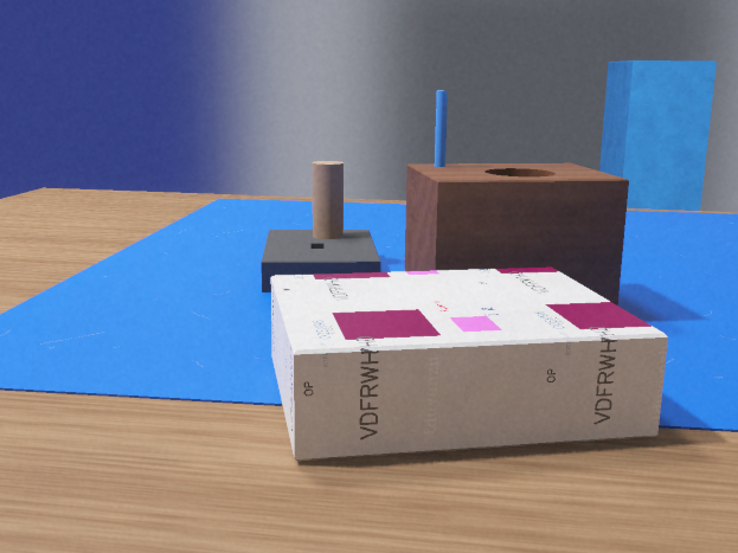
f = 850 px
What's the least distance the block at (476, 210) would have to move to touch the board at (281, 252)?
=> About 0.4 in
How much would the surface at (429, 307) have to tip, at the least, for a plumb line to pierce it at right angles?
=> About 0°
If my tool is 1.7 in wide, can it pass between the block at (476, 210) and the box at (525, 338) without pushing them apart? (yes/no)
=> No
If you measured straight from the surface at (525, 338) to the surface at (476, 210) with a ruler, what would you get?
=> About 3.8 in
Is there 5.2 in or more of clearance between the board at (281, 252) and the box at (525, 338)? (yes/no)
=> No
